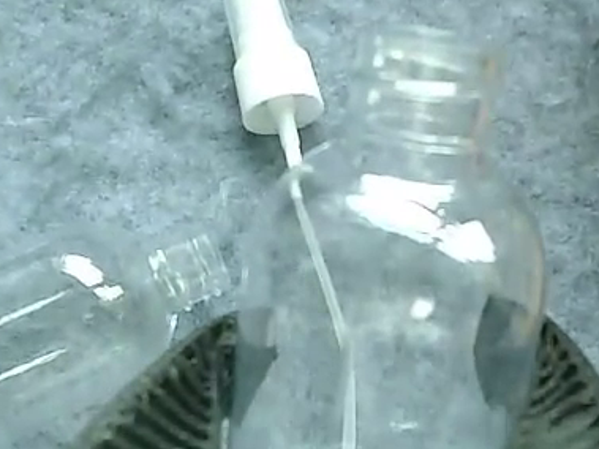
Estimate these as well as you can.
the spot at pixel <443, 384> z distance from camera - 0.107 metres
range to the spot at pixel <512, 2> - 0.213 metres
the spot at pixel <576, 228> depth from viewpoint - 0.188 metres
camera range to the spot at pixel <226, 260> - 0.196 metres
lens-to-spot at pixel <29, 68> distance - 0.222 metres
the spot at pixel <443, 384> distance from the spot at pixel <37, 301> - 0.128 metres
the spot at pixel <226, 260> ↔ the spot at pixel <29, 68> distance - 0.087 metres
